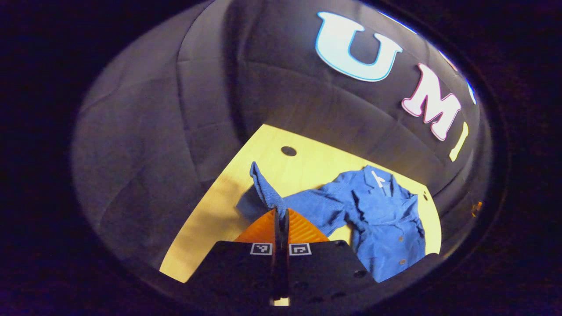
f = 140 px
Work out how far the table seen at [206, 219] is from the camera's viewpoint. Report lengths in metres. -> 0.229 metres.
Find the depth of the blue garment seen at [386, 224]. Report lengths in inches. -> 11.1 inches.
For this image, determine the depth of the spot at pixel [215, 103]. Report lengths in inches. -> 20.3 inches.
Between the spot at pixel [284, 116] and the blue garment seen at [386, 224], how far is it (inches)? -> 22.2 inches.
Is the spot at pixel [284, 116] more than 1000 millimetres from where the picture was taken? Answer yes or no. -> No.
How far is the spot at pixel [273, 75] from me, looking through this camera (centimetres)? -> 40.9 centimetres.
